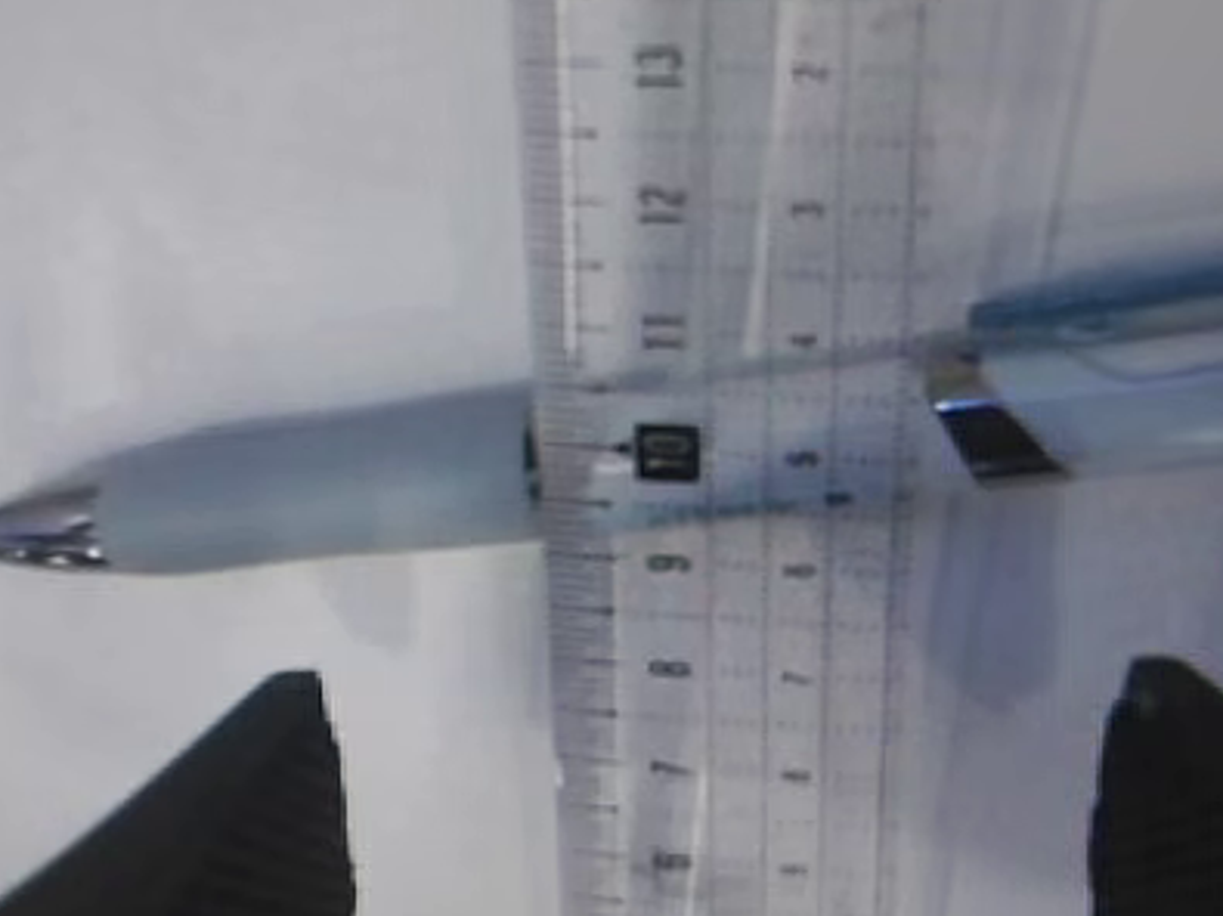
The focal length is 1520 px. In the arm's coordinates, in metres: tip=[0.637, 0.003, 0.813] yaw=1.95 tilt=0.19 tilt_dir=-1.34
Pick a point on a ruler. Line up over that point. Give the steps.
Ruler: pixel (722, 323)
Spot straight below the gripper: (728, 643)
Gap right in the image ≈ -0.002 m
Gap up in the image ≈ 0.029 m
Image right, in the arm's axes = (cos(yaw), sin(yaw)) = (cos(1.95), sin(1.95)) = (-0.370, 0.929)
Image up, in the arm's axes = (-sin(yaw), cos(yaw)) = (-0.929, -0.370)
Move = gap right · image right + gap up · image up = -0.002 · (-0.370, 0.929) + 0.029 · (-0.929, -0.370) = (-0.026, -0.013) m
New position = tip + move = (0.637, 0.003) + (-0.026, -0.013) = (0.611, -0.010) m
Length of the move = √((-0.026)² + (-0.013)²) = 0.029 m
Lined up before the move (within 0.02 m)? 0.029 ≥ 0.02, so no
